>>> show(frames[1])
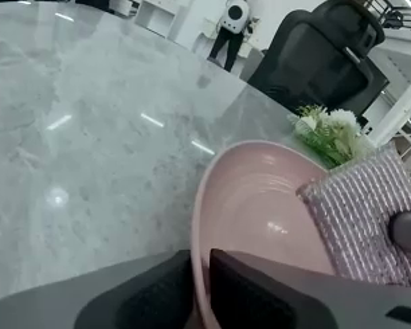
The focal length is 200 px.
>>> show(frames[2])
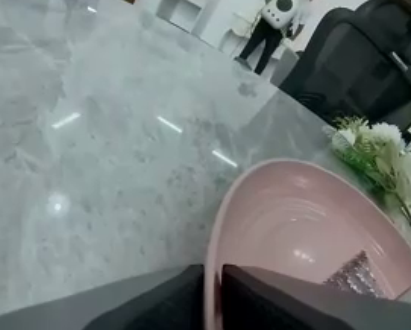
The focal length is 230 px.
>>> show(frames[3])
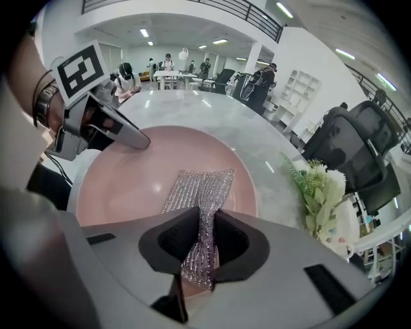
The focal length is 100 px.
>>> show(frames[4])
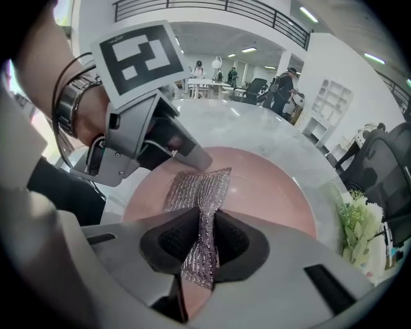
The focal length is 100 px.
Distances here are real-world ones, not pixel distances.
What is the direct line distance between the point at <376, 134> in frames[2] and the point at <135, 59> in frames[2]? 42.3 cm
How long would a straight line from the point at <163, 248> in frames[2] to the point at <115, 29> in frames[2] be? 34.1 cm
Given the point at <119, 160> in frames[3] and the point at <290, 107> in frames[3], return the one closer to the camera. The point at <119, 160> in frames[3]
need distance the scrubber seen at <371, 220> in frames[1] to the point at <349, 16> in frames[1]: 79.7 cm
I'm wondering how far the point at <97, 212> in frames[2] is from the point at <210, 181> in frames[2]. 8.6 cm
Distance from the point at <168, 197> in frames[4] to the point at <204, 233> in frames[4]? 7.3 cm
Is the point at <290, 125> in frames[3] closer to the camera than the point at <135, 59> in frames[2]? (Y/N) N
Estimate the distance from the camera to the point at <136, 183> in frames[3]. 13.6 cm
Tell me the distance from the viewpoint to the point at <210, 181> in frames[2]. 17.5 cm
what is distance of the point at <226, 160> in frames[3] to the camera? 17.7 cm
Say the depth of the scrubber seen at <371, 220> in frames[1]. 11.0 cm
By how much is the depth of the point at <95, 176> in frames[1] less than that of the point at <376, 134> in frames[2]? 23.7 cm
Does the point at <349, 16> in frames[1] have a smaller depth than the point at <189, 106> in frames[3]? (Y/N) N
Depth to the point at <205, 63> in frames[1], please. 46.9 cm
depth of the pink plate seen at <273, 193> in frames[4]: 14.6 cm
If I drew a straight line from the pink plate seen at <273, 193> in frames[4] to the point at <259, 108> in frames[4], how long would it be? 59.4 cm
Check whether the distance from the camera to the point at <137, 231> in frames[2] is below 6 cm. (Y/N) N
